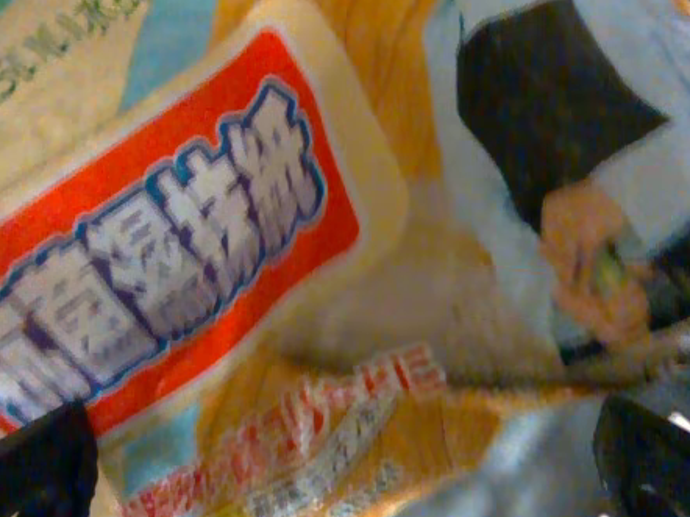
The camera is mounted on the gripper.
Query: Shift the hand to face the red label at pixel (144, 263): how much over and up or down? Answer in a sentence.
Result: Correction is 33 millimeters to the left and 33 millimeters up.
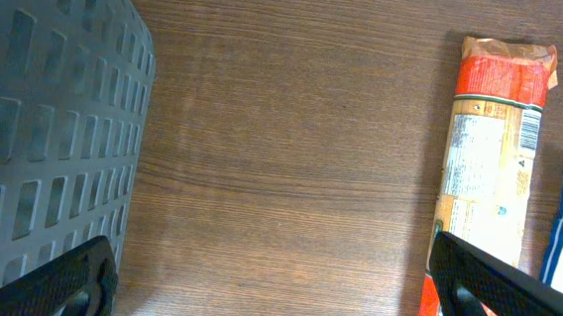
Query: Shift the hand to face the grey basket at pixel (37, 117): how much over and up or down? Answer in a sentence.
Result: Correction is 125 millimeters to the left and 8 millimeters up.
